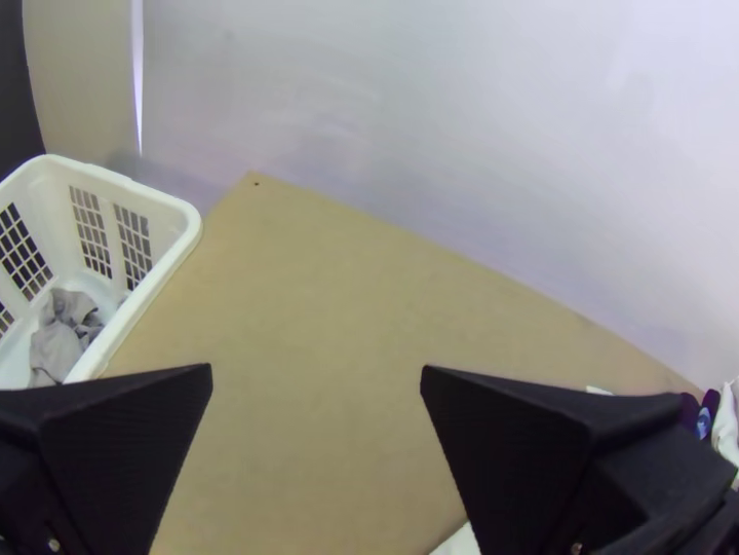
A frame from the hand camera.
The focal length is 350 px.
[INFO] depth to pixel (x=108, y=389): 5.4 cm
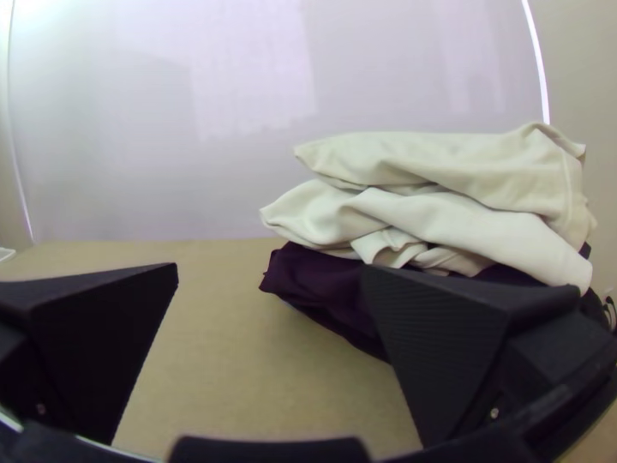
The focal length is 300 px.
[INFO] depth to pixel (x=180, y=366): 25.2 cm
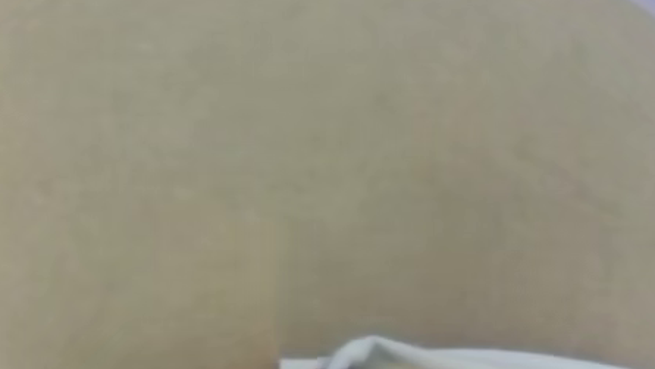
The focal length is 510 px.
[INFO] depth to pixel (x=72, y=141): 15.5 cm
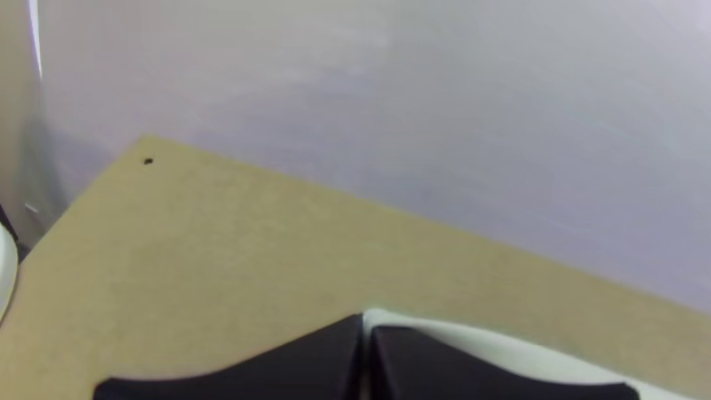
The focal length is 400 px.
[INFO] depth to pixel (x=472, y=158): 33.6 cm
